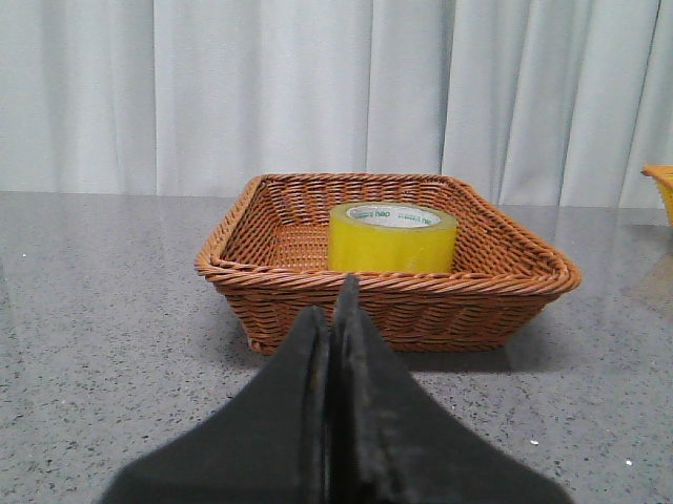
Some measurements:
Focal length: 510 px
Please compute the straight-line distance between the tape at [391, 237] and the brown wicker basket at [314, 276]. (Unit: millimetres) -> ~115 mm
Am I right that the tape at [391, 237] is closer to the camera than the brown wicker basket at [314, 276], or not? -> No
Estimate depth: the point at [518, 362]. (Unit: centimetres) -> ~34.4 cm
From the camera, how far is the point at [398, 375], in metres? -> ~0.087 m
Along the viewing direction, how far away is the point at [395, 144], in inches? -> ~30.5 in
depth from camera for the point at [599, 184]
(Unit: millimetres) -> ~803 mm
